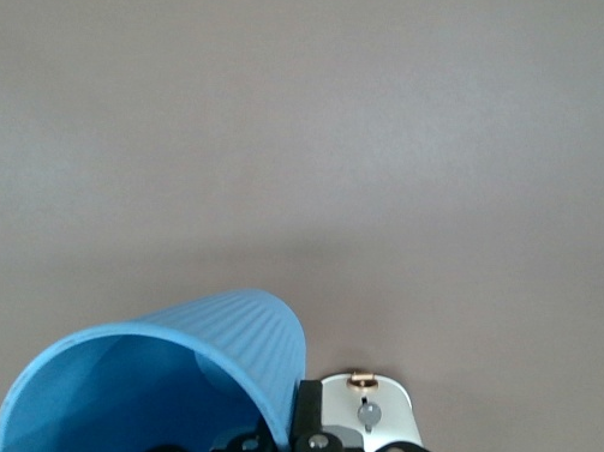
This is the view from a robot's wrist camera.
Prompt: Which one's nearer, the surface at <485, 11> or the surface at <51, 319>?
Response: surface at <485, 11>

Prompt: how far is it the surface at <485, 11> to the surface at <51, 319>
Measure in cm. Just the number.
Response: 68.5

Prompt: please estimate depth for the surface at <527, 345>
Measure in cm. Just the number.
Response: 58.4

